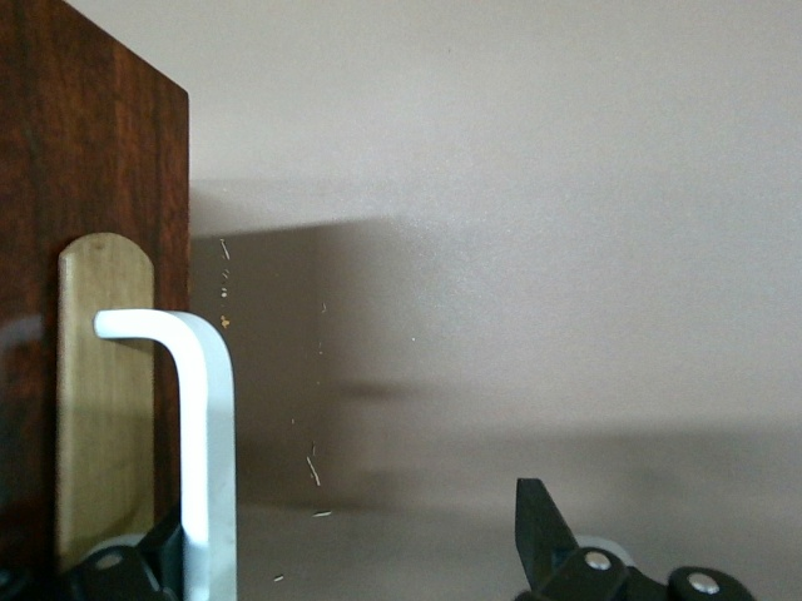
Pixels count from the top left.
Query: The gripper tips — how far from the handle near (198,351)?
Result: 3.1 inches.
